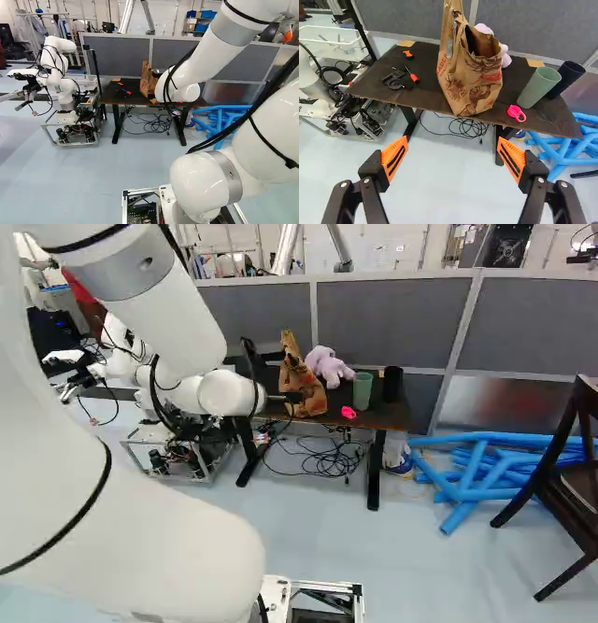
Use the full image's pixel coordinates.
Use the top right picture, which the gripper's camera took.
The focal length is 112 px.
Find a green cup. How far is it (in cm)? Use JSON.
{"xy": [540, 88], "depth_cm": 42.1}
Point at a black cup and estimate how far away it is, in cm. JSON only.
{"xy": [568, 78], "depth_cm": 47.1}
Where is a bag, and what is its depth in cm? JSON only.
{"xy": [472, 86], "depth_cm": 40.4}
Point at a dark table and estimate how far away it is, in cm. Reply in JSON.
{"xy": [417, 97], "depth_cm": 53.5}
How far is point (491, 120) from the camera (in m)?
0.48
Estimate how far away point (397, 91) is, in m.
0.55
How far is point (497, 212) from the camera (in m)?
0.81
